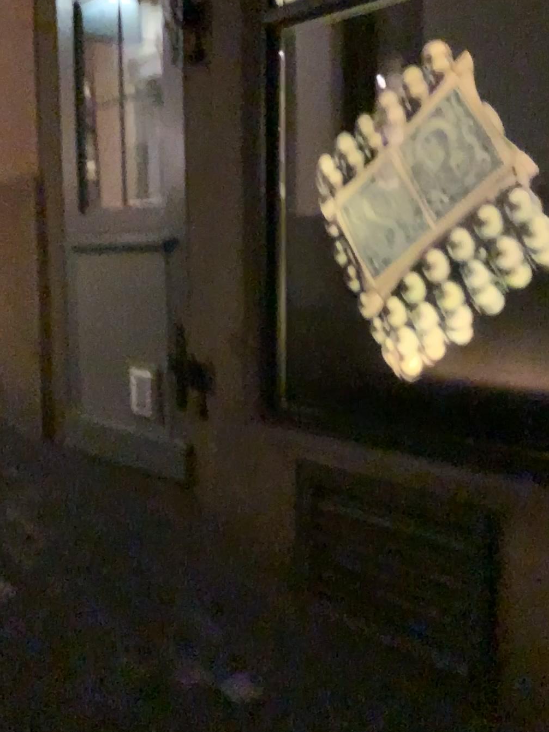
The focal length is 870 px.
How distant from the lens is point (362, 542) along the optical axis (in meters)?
2.28

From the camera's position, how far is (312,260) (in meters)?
2.63

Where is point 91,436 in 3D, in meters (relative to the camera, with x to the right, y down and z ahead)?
(-0.72, 0.28, 3.49)

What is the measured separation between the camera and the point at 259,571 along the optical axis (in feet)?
8.63

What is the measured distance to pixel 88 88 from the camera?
3.37 metres

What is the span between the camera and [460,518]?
2048mm

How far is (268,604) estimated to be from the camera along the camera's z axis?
2.55 m

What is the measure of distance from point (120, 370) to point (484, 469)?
64.5 inches

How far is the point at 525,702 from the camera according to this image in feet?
6.32

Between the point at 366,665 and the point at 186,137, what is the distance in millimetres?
1699

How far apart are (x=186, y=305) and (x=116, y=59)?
102cm

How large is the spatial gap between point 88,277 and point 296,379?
1.20 m

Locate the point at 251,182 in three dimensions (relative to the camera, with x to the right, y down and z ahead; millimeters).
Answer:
(-69, -551, 2603)

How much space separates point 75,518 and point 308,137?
154 cm

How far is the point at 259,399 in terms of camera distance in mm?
2648

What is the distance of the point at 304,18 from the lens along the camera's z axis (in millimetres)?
2391

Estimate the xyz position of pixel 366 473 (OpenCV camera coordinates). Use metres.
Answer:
(0.24, 0.28, 2.26)
